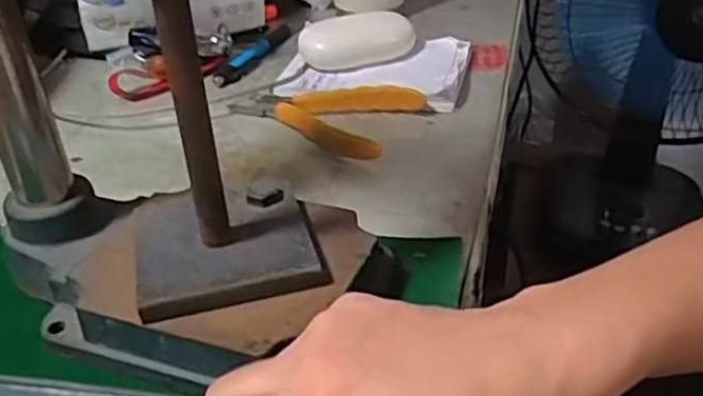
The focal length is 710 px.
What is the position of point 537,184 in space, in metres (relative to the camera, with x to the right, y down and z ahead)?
(0.271, -0.019, 1.039)

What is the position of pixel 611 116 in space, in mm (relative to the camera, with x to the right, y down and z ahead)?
(293, -92, 800)

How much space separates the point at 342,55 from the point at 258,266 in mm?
294

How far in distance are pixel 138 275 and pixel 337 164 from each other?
0.603 ft

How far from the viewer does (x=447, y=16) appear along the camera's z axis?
0.687 meters

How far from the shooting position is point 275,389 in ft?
0.800

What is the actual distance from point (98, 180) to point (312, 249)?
0.214 m

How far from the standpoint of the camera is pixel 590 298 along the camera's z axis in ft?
0.872

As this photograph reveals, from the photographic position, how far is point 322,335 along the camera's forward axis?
257 millimetres

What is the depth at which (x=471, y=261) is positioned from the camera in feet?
1.257

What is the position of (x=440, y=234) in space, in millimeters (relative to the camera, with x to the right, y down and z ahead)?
(50, 20, 400)

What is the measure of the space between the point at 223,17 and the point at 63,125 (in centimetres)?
18.0

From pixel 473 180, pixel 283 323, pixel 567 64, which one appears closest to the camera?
pixel 283 323

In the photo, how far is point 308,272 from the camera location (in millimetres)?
314

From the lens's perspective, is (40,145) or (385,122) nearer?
(40,145)

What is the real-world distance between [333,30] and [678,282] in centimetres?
37.4

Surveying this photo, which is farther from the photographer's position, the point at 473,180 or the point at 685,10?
the point at 685,10

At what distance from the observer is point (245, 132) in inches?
20.02

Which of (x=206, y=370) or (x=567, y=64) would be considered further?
(x=567, y=64)

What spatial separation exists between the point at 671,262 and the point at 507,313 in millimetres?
74

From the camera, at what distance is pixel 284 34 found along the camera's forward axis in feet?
2.097

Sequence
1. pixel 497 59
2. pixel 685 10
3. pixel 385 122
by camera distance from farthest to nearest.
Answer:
1. pixel 685 10
2. pixel 497 59
3. pixel 385 122

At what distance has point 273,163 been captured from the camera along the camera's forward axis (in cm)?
47.0
